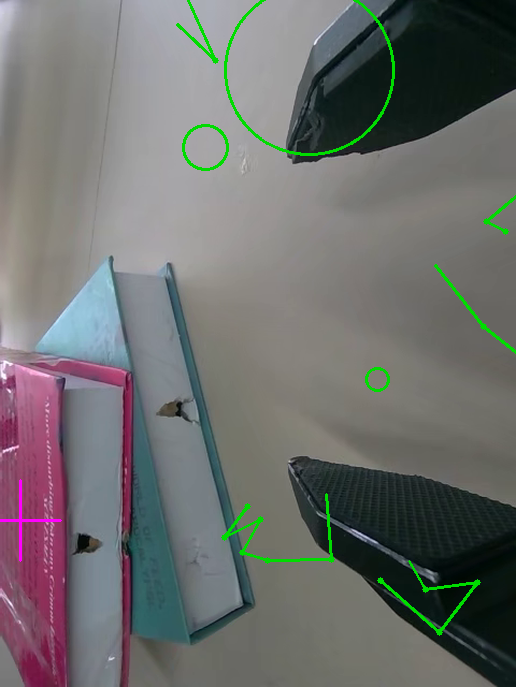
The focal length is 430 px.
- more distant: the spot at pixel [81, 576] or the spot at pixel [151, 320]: spot at pixel [151, 320]
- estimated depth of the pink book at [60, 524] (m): 0.169
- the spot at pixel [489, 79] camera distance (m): 0.068
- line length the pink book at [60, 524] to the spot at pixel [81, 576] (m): 0.025
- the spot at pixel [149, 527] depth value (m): 0.179
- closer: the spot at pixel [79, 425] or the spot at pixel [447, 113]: spot at pixel [447, 113]
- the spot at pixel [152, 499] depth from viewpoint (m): 0.176
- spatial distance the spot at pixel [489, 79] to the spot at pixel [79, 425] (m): 0.168
